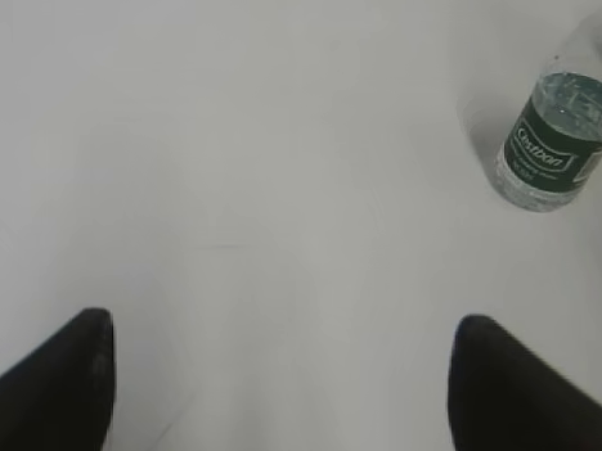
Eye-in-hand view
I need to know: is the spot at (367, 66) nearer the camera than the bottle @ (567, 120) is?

no

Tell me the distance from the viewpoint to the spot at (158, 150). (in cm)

46.5 cm

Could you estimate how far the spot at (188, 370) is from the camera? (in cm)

36.9 cm

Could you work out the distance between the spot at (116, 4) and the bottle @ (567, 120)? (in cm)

40.4 cm

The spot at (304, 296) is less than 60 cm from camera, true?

yes

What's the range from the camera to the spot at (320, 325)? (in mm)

390 mm

